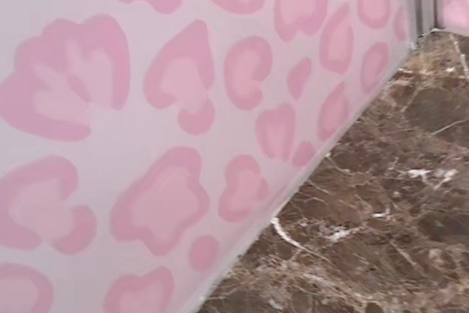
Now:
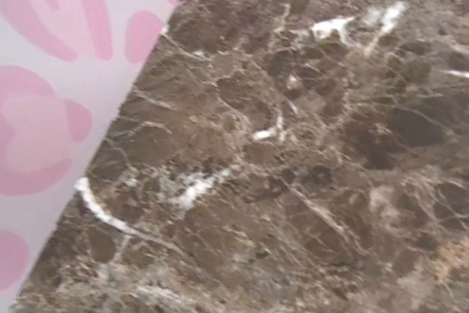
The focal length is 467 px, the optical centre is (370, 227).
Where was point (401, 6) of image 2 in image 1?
[454, 171]
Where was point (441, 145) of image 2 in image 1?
[466, 236]
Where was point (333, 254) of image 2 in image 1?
[409, 274]
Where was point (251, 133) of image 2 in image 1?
[371, 213]
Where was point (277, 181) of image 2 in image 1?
[383, 237]
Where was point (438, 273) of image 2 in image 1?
[458, 289]
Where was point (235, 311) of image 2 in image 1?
[356, 291]
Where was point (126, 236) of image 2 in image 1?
[298, 249]
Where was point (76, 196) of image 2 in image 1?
[270, 226]
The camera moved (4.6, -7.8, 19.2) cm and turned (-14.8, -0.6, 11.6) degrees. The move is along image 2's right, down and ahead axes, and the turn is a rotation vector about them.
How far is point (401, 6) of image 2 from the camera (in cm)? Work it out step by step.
Same point in image 1: (454, 171)
Lens distortion: small, but non-square pixels can throw off triangulation
Depth by eye ≈ 20.8 cm
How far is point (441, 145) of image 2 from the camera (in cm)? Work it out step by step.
Same point in image 1: (466, 236)
Lens distortion: small, but non-square pixels can throw off triangulation
Depth by eye ≈ 18.1 cm
